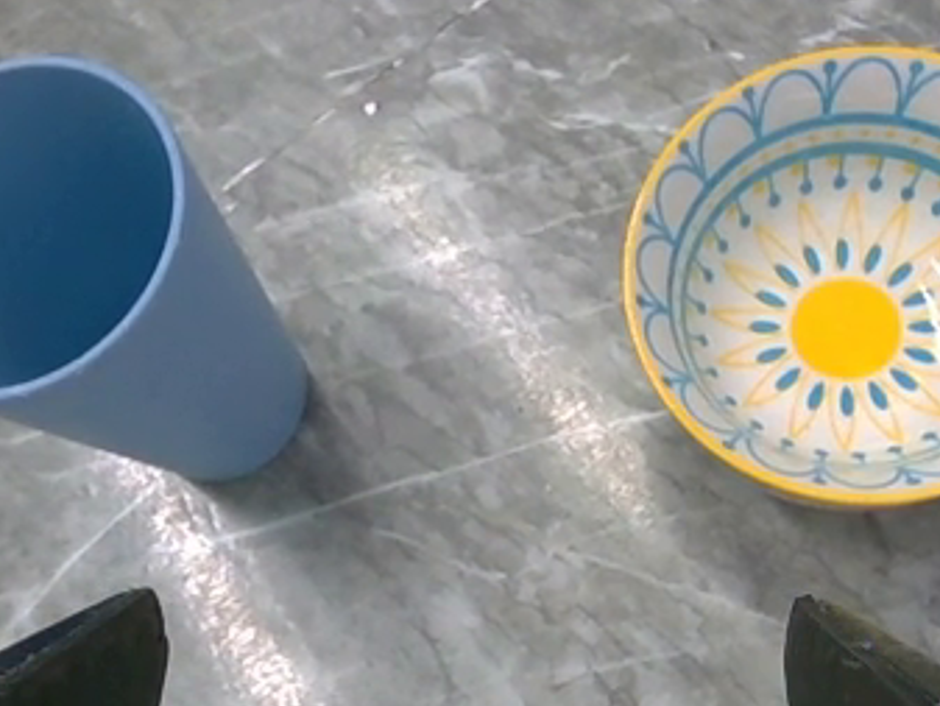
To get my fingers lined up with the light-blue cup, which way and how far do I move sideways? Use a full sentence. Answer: Laterally, the light-blue cup lies away from the gripper tips by 0.130 m left.
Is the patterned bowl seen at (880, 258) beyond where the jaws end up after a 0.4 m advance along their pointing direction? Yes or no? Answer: No
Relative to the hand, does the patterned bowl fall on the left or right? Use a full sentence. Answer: To grasp the patterned bowl, the jaws have to slide right.
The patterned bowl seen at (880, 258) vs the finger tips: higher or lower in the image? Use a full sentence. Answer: In the image, the patterned bowl seen at (880, 258) appears higher than the finger tips.
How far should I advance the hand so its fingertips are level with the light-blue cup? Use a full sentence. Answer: The remaining forward travel before the fingers are even with the light-blue cup is 0.169 m.
